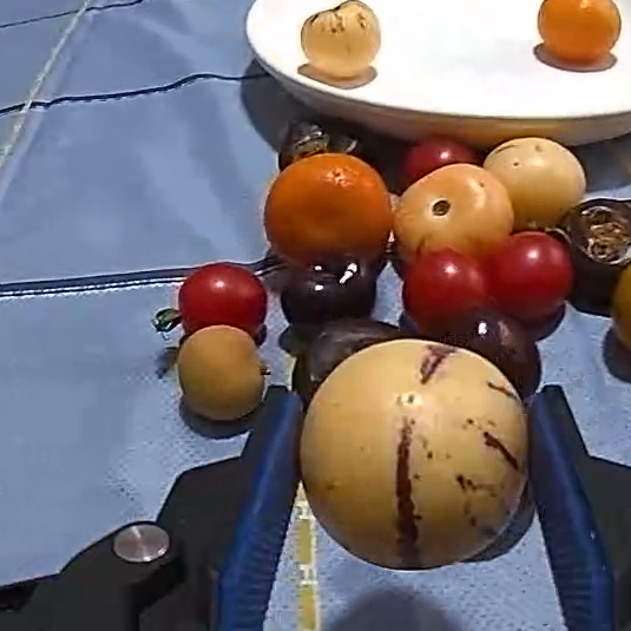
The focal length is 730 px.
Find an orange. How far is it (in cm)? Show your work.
Pixel: (578, 25)
Endpoints: (536, 25), (620, 28)
Span in the image = sqrt((620 - 536)**2 + (28 - 25)**2) = 84 px
True span ~ 4.7 cm
Distance from the camera = focal length * true span / span in the image = 730 * 4.7 / 84 = 40.8 cm
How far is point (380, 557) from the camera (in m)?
0.109
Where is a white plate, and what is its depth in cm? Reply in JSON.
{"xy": [480, 113], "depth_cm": 28.5}
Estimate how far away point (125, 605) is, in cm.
6.3
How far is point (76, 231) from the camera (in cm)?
29.5
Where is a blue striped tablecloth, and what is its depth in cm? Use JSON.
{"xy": [10, 184], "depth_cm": 32.5}
